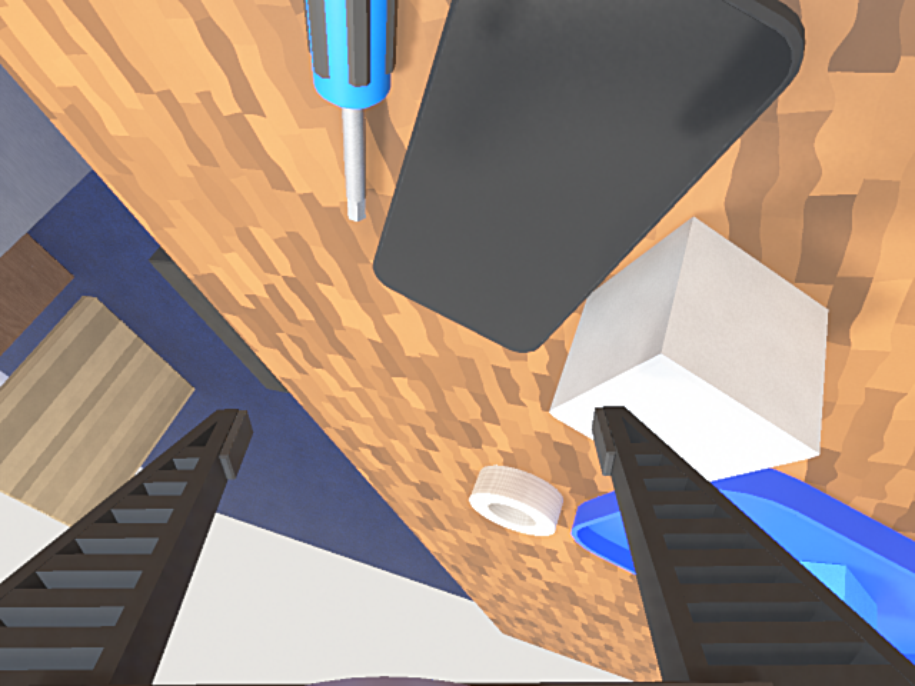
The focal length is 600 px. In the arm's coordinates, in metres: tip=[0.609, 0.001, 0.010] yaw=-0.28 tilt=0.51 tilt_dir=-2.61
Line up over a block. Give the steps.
Block: pixel (702, 355)
Where the gripper would land: (516, 211)
Gap right in the picture ≈ 0.059 m
Gap up in the picture ≈ 0.004 m
Picture right, in the arm's axes = (cos(yaw), sin(yaw)) = (cos(-0.28), sin(-0.28)) = (0.961, -0.276)
Picture up, in the arm's axes = (-sin(yaw), cos(yaw)) = (0.276, 0.961)
Move = gap right · picture right + gap up · picture up = 0.059 · (0.961, -0.276) + 0.004 · (0.276, 0.961) = (0.058, -0.012) m
Goal = tip + move = (0.609, 0.001) + (0.058, -0.012) = (0.667, -0.011) m
Distance to move = √(0.058² + (-0.012)²) = 0.059 m
Lined up before moving (within 0.02 m)? 0.059 ≥ 0.02, so no
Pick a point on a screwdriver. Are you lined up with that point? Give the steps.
Screwdriver: pixel (352, 73)
Where the gripper would land: (516, 211)
Gap right in the picture ≈ -0.041 m
Gap up in the picture ≈ 0.043 m
Picture right, in the arm's axes = (cos(yaw), sin(yaw)) = (cos(-0.28), sin(-0.28)) = (0.961, -0.276)
Picture up, in the arm's axes = (-sin(yaw), cos(yaw)) = (0.276, 0.961)
Move = gap right · picture right + gap up · picture up = -0.041 · (0.961, -0.276) + 0.043 · (0.276, 0.961) = (-0.028, 0.053) m
Goal = tip + move = (0.609, 0.001) + (-0.028, 0.053) = (0.581, 0.054) m
Distance to move = √((-0.028)² + 0.053²) = 0.060 m
Lined up (within 0.02 m)? 0.060 ≥ 0.02, so no
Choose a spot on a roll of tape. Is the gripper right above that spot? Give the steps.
Roll of tape: pixel (518, 495)
Where the gripper would land: (516, 211)
Gap right in the picture ≈ 0.020 m
Gap up in the picture ≈ -0.215 m
Picture right, in the arm's axes = (cos(yaw), sin(yaw)) = (cos(-0.28), sin(-0.28)) = (0.961, -0.276)
Picture up, in the arm's axes = (-sin(yaw), cos(yaw)) = (0.276, 0.961)
Move = gap right · picture right + gap up · picture up = 0.020 · (0.961, -0.276) + (-0.215) · (0.276, 0.961) = (-0.040, -0.212) m
Goal = tip + move = (0.609, 0.001) + (-0.040, -0.212) = (0.569, -0.211) m
Distance to move = √((-0.040)² + (-0.212)²) = 0.216 m
Lined up (within 0.02 m)? 0.216 ≥ 0.02, so no
